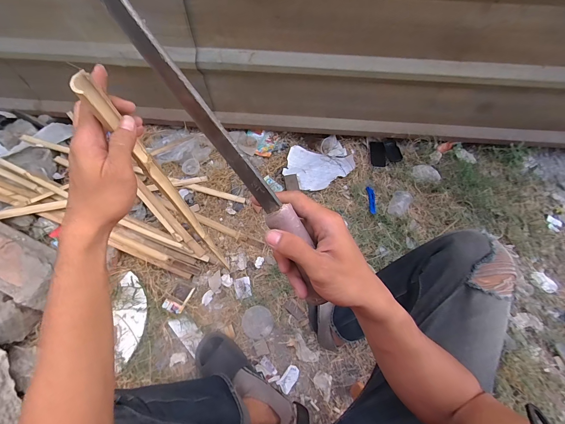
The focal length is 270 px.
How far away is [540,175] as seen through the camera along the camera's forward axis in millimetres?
1147

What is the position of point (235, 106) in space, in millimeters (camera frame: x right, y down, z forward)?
(-188, -421, 1084)

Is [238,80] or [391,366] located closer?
[391,366]

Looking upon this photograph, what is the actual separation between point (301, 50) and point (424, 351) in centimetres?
89.0

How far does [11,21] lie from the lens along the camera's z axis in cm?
87.1

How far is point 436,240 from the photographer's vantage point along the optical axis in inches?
20.67

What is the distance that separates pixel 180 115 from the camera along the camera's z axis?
1.133 metres

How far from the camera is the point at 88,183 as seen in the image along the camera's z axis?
0.866 feet

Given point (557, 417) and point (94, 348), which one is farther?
point (557, 417)

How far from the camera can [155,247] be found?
0.911 m

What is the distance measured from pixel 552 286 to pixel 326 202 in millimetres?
805

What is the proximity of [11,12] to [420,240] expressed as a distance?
1514 mm

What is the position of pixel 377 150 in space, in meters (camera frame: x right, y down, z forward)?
(0.395, -0.254, 1.130)

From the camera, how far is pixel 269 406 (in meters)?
0.656

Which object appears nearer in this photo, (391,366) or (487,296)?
(391,366)

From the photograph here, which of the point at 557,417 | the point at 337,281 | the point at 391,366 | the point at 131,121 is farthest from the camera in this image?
the point at 557,417

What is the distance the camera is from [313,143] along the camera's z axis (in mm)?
1163

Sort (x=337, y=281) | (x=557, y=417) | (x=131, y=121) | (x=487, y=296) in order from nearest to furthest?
(x=337, y=281), (x=131, y=121), (x=487, y=296), (x=557, y=417)

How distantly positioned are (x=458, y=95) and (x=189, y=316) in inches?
49.93

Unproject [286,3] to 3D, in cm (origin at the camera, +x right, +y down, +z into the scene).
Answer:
(1.0, -58.4, 76.3)

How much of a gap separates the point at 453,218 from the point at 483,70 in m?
0.500

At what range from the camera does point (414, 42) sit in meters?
0.849

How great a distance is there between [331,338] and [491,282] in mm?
451
